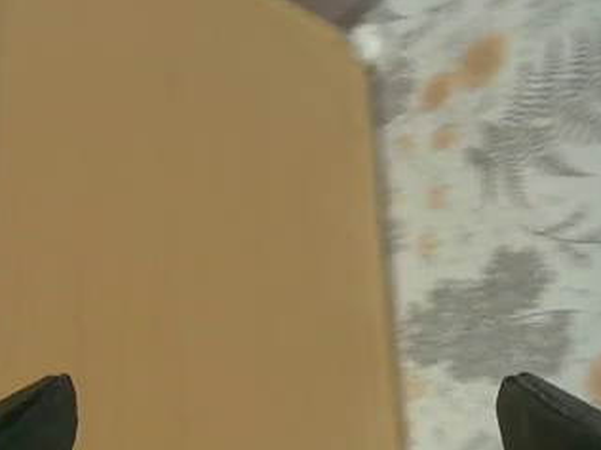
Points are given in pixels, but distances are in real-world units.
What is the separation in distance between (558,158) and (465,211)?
0.07 m

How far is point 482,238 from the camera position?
18.77 inches

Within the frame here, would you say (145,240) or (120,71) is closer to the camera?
(145,240)

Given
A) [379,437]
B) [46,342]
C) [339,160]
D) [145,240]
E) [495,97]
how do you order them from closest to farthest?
[46,342], [145,240], [379,437], [495,97], [339,160]

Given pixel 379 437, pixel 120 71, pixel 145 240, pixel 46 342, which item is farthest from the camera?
pixel 379 437

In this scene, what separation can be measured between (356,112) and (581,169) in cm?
19.0

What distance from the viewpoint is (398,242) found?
1.766 feet

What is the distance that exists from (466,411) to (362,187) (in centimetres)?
18.0

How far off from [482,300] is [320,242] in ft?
0.36

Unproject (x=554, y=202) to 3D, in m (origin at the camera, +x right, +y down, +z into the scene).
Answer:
(0.149, -0.013, 0.440)

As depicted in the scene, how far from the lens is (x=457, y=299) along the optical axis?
18.87 inches

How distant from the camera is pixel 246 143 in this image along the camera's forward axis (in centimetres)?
48.4

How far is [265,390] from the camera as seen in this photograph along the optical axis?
0.42m

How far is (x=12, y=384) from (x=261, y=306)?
15.8cm

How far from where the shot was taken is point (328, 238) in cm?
50.3

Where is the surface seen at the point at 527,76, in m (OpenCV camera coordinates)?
(0.144, -0.093, 0.483)

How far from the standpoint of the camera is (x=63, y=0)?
42.8 cm

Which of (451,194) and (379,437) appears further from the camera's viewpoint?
(451,194)

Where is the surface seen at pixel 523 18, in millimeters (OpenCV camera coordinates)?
(145, -134, 499)

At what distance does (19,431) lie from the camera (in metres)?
0.12

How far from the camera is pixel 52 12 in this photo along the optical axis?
42.1cm

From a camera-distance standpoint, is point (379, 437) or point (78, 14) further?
point (379, 437)

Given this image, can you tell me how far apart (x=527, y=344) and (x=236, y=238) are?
0.18 m
